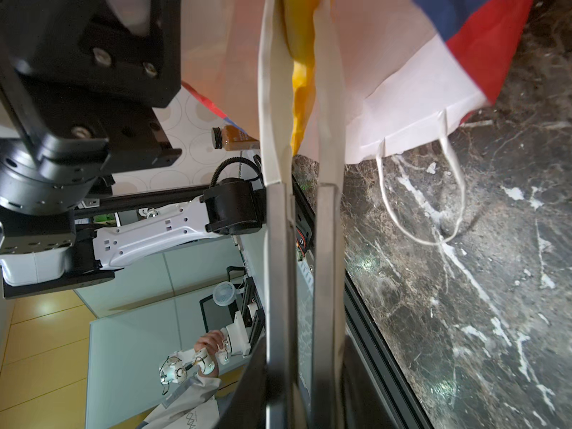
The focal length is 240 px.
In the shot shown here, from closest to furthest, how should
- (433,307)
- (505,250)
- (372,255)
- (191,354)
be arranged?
(505,250), (433,307), (372,255), (191,354)

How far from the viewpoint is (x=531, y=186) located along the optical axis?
0.469 ft

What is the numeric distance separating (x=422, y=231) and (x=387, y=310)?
11.3 centimetres

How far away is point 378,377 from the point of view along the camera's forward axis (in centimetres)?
31.6

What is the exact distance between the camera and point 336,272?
6.9cm

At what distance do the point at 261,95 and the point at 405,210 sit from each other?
0.204m

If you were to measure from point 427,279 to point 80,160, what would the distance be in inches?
10.60

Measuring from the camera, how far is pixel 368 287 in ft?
1.007

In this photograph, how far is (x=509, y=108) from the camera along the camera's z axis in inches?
5.78

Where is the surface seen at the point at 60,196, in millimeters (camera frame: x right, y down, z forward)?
(-157, -12, 183)

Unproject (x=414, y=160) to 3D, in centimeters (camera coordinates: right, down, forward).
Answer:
(12.2, -4.8, 21.7)

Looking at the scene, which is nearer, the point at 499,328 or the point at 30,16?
the point at 30,16

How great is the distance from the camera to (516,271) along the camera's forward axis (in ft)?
0.518

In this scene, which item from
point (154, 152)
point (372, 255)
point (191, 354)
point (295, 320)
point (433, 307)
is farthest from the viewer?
point (191, 354)

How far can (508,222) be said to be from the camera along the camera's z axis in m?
0.158

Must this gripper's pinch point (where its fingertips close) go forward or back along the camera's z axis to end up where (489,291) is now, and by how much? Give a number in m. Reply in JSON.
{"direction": "forward", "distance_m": 0.081}

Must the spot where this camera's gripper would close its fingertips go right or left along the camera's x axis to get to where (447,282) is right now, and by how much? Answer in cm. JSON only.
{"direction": "right", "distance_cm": 14.0}

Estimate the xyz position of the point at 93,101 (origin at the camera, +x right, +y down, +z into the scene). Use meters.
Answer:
(-0.087, -0.049, 0.118)

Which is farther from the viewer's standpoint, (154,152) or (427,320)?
(427,320)

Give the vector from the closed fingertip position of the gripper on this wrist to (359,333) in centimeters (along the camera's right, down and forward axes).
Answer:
(10.0, 11.3, 24.8)

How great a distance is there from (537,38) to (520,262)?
13.4 cm

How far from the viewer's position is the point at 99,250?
0.413 m

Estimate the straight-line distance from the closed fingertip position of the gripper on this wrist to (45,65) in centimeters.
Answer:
14.1

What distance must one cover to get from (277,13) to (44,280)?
46.1cm

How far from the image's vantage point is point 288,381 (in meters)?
0.067

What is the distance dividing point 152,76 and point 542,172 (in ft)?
0.766
